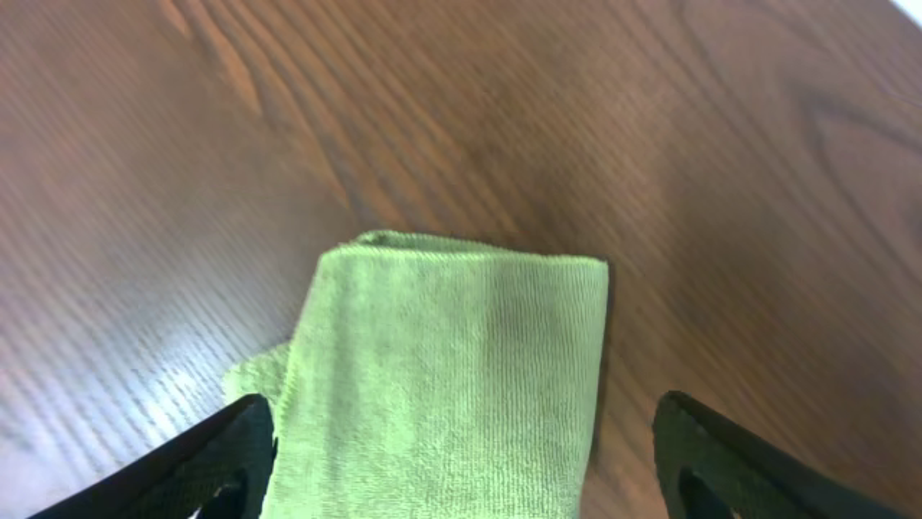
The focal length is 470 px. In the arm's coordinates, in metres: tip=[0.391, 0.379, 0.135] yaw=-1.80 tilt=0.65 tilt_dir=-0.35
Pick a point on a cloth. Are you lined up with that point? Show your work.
Cloth: pixel (427, 384)
Where the gripper would land, going straight down: (431, 389)
Offset right in the image: about -0.003 m
Offset up in the image: about 0.002 m
Image right, in the arm's axes = (cos(yaw), sin(yaw)) = (cos(-1.80), sin(-1.80)) = (-0.227, -0.974)
Image up, in the arm's axes = (-sin(yaw), cos(yaw)) = (0.974, -0.227)
Move = offset right * image right + offset up * image up = -0.003 * (-0.227, -0.974) + 0.002 * (0.974, -0.227) = (0.003, 0.002) m
New position = tip + move = (0.391, 0.379) + (0.003, 0.002) = (0.394, 0.381) m
Distance to move = sqrt(0.003^2 + 0.002^2) = 0.004 m
Lined up (within 0.02 m)? 0.004 < 0.02, so yes
